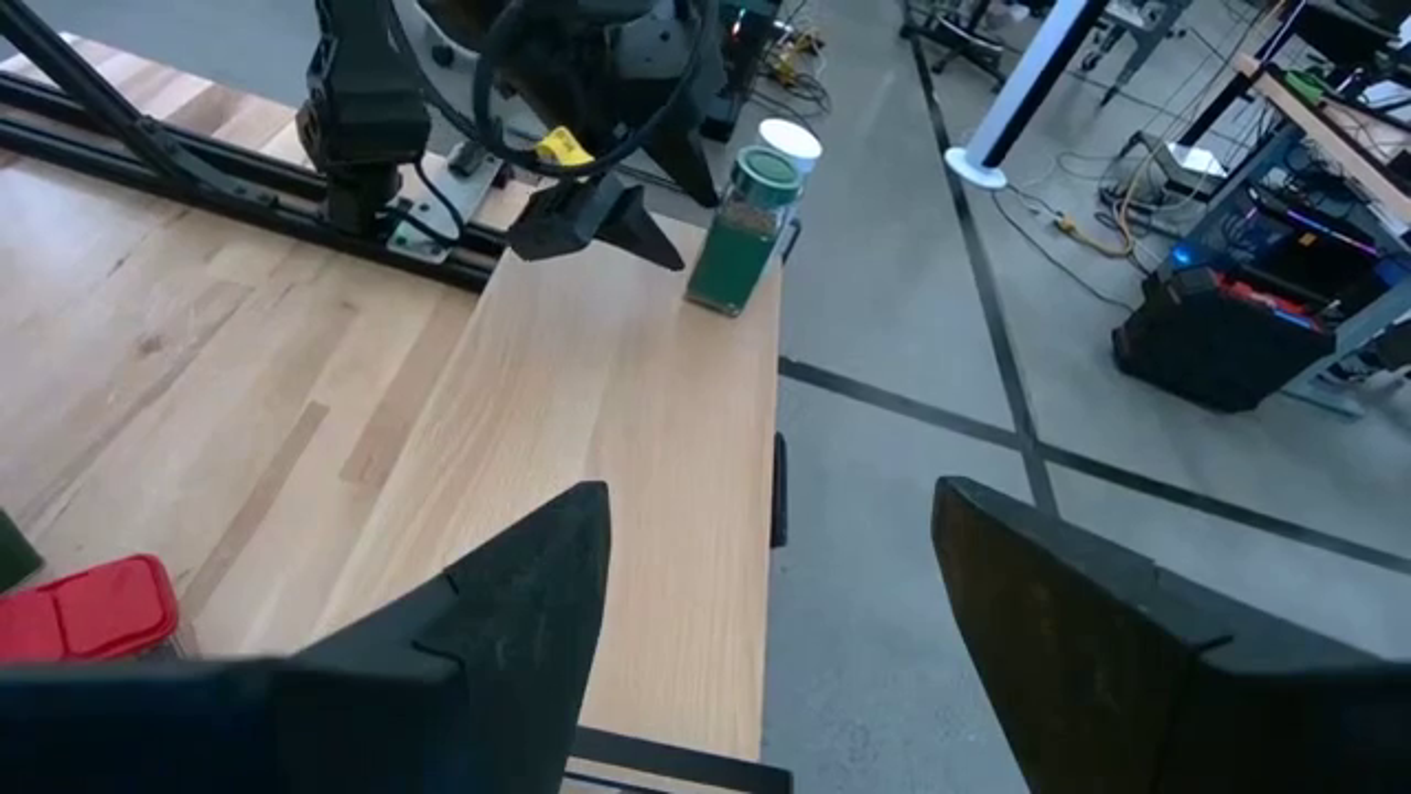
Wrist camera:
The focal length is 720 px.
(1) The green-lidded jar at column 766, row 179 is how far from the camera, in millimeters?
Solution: 444 mm
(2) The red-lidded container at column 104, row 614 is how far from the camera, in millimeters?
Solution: 329 mm
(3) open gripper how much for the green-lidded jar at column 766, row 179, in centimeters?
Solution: 4.1 cm
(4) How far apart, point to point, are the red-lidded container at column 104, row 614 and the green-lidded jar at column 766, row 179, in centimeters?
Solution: 41.0 cm
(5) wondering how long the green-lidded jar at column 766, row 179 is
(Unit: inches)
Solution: 4.4 in
